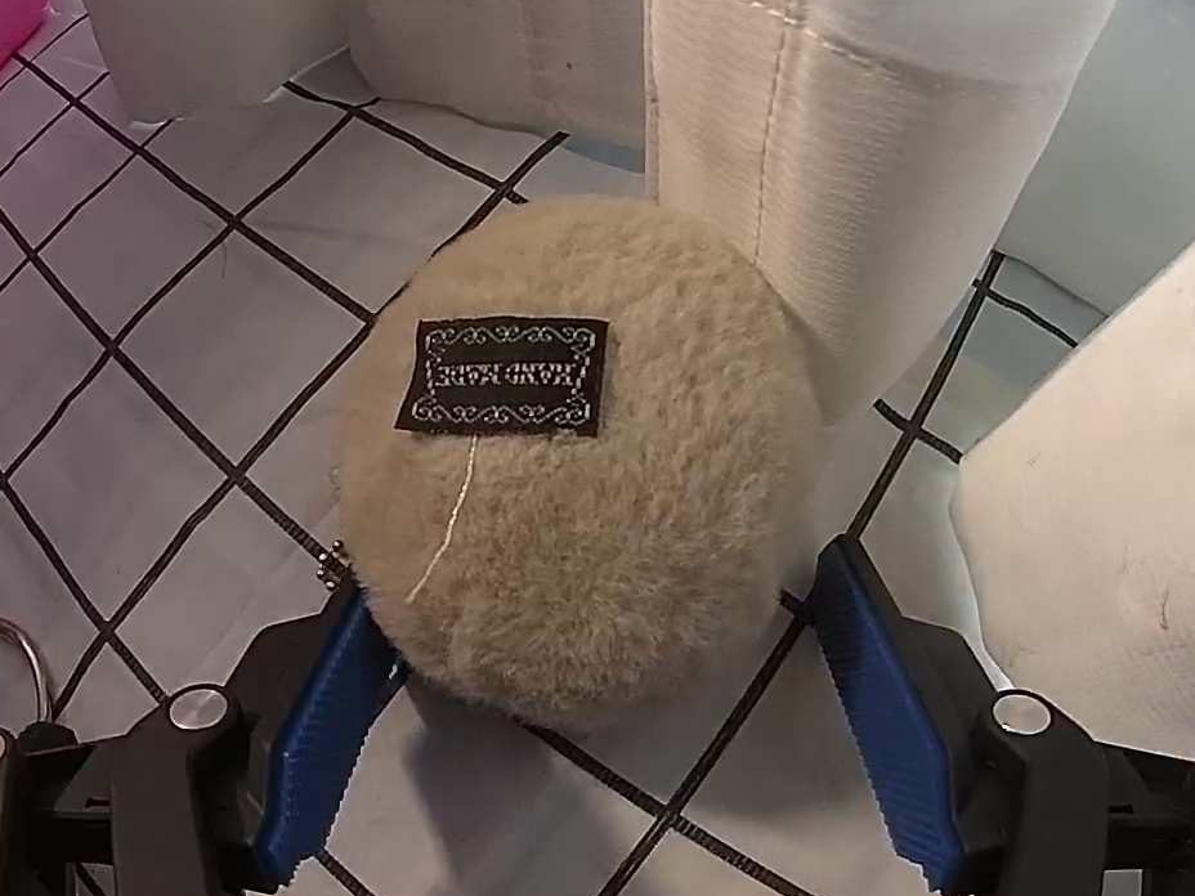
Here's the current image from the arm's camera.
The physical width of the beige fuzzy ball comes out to 0.057 m.
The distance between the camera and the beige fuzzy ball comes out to 0.084 m.
